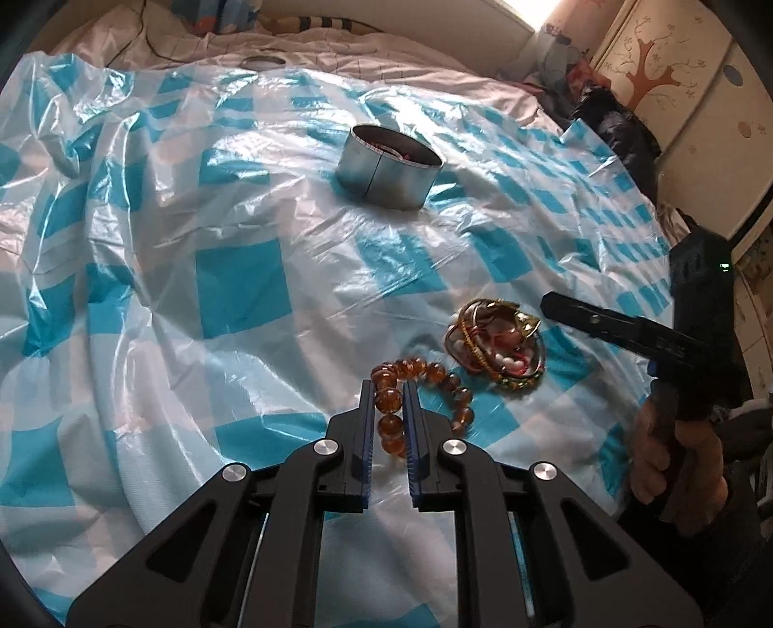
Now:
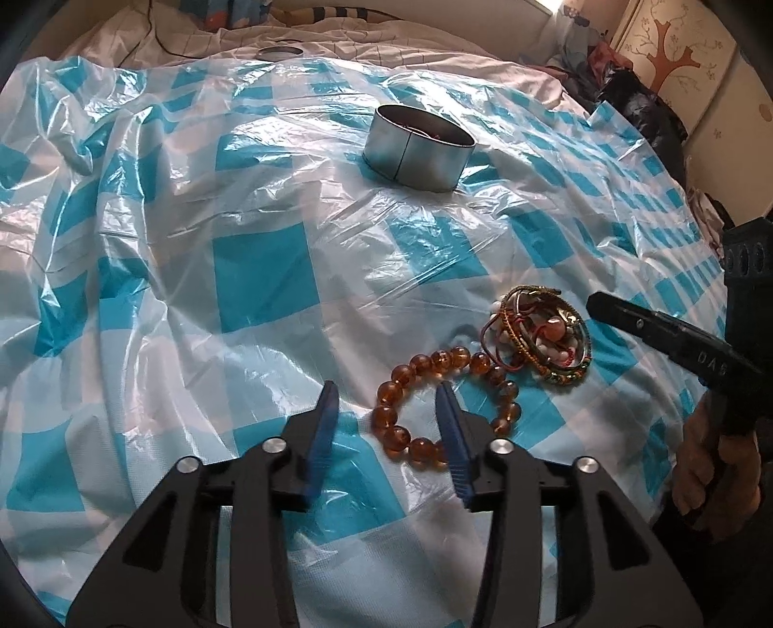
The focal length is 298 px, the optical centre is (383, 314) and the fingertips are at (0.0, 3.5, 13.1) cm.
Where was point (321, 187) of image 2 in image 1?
[296, 204]
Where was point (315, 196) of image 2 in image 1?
[290, 213]
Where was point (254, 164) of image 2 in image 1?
[234, 180]
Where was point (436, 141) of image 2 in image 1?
[404, 162]
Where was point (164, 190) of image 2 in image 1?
[150, 200]
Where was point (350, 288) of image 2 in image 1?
[319, 300]
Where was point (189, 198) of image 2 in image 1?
[173, 211]
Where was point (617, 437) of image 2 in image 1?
[572, 439]
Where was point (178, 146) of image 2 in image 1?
[164, 157]
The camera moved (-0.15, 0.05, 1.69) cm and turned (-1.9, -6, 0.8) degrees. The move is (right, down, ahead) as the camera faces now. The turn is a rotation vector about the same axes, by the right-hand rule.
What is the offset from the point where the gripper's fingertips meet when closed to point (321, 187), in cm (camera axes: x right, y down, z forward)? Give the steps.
In image 1: (296, 204)
Lens distortion: too large to triangulate
Depth by eye ≈ 18.6 cm
Right of the camera ≈ -4.2 cm
Down from the camera ≈ -8.6 cm
Offset = (right, down, depth) − fingertips = (-4.2, -8.6, 18.6) − (0.0, 3.5, 13.1) = (-4.2, -12.1, 5.5) cm
Between the fingers? no
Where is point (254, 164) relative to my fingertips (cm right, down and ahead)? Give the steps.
In image 1: (234, 180)
Lens distortion: too large to triangulate
Depth by eye ≈ 17.4 cm
Right of the camera ≈ -9.0 cm
Down from the camera ≈ -10.5 cm
Offset = (right, down, depth) − fingertips = (-9.0, -10.5, 17.4) − (0.0, 3.5, 13.1) = (-9.0, -14.0, 4.3) cm
Between the fingers? no
